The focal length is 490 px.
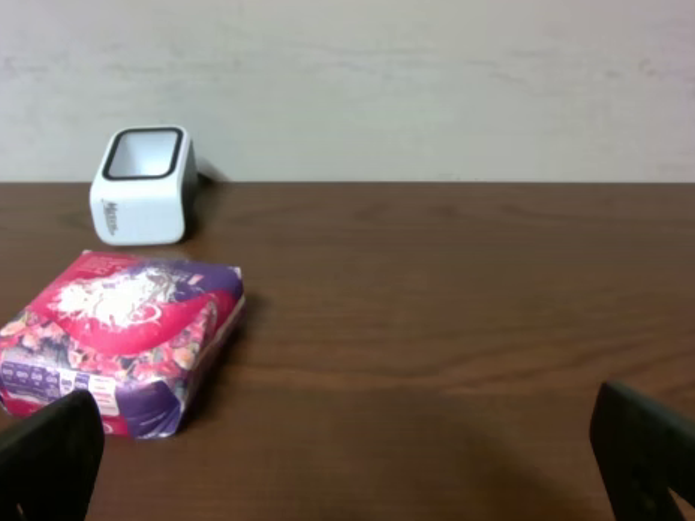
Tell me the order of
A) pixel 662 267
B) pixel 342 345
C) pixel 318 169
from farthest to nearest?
pixel 318 169
pixel 662 267
pixel 342 345

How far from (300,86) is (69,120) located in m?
0.286

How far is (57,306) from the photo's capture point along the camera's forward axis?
0.297m

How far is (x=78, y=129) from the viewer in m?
0.583

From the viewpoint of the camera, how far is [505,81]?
54.6cm

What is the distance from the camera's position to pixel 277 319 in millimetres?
379

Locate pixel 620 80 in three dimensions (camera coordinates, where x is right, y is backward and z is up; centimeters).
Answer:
(30.6, -54.4, 20.2)

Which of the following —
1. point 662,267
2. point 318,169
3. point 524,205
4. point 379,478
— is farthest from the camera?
point 318,169

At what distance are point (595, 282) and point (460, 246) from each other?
12.0 centimetres

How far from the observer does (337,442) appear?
0.283 metres

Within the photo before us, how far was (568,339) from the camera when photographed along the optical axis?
1.164ft

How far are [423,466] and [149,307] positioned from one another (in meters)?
0.184

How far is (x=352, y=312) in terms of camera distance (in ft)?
1.264

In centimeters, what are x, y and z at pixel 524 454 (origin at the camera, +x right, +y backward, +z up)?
(9.9, -27.4, -10.9)

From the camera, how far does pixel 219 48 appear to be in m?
0.532

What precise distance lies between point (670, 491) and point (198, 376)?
255mm

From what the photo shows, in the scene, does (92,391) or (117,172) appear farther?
(117,172)

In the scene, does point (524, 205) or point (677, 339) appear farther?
point (524, 205)

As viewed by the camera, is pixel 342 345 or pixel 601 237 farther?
pixel 601 237

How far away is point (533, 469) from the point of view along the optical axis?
0.874 ft

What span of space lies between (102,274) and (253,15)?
338mm

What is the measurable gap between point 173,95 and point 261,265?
0.854ft

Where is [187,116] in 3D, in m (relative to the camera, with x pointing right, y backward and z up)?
(-0.190, -0.572, 0.172)
